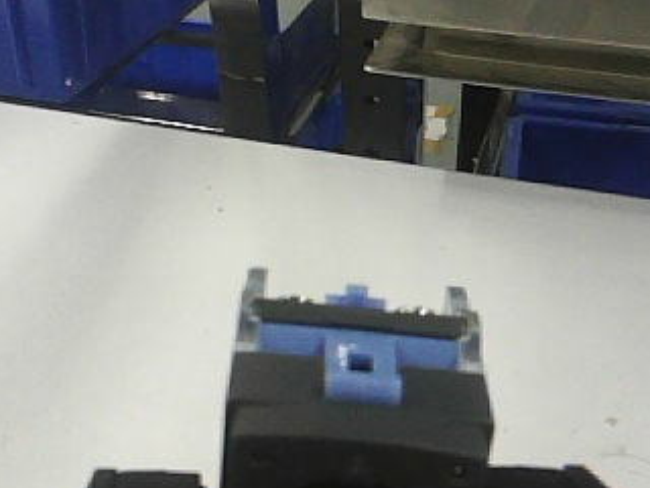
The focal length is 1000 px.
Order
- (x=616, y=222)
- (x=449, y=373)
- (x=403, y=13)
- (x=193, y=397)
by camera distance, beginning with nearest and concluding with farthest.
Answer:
(x=449, y=373) < (x=193, y=397) < (x=403, y=13) < (x=616, y=222)

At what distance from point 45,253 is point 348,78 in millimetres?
275

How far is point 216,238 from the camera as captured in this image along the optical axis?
0.60 metres

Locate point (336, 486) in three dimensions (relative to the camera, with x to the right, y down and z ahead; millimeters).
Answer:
(1, 27, 109)

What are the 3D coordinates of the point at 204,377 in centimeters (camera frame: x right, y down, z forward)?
(-6.2, 6.9, 51.9)

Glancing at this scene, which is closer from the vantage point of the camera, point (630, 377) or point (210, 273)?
point (630, 377)

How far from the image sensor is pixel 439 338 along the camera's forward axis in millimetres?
128

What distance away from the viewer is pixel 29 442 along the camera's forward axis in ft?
1.61

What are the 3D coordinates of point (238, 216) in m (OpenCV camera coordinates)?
(-0.052, -0.017, 0.611)

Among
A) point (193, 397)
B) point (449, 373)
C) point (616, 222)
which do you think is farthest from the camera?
point (616, 222)

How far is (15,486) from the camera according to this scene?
1.551 ft

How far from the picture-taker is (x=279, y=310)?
0.13 meters

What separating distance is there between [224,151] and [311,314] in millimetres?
539

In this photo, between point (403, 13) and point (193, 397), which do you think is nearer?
point (193, 397)

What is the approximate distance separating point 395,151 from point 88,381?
0.35 meters

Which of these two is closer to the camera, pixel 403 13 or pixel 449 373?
pixel 449 373

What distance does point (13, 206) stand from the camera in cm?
62.4

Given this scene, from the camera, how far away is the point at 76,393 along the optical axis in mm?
513

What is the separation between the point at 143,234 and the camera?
602 mm

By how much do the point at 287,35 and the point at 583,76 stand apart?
0.28 metres

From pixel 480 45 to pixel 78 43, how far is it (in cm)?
34.1

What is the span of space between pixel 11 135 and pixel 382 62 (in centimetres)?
26.0

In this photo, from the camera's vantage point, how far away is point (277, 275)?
57.2cm
